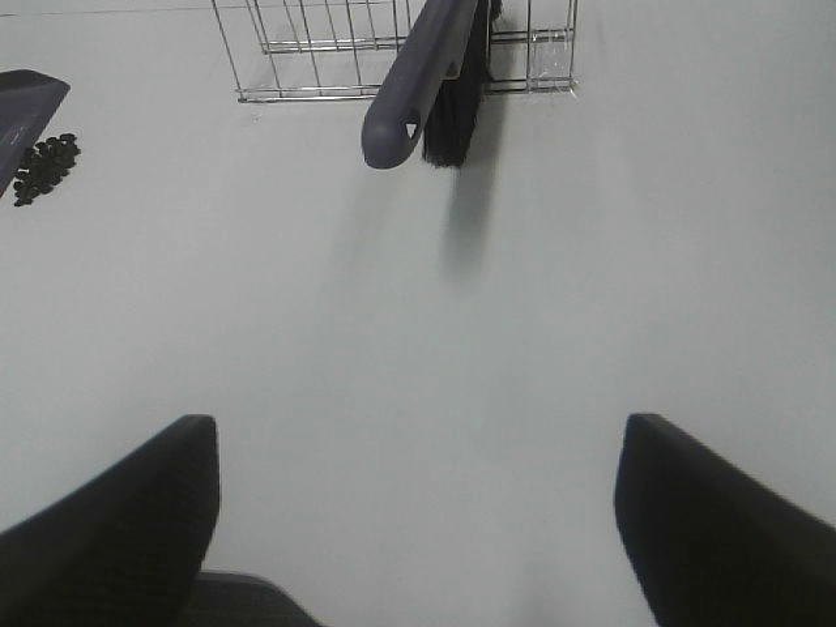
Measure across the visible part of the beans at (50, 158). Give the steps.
True span ≈ 7.7 cm
Endpoints: (14, 195), (75, 134)
Span in the image = √((75 − 14)² + (195 − 134)²) = 86 px
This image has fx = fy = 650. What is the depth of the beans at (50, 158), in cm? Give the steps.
Distance = focal length × true span / span in the image = 650 × 7.7 / 86 = 58.2 cm
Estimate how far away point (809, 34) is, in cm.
58.1
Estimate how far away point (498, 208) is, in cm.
47.8
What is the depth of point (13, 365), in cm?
42.2
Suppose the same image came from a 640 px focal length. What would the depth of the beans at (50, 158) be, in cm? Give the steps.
Distance = focal length × true span / span in the image = 640 × 7.7 / 86 = 57.3 cm
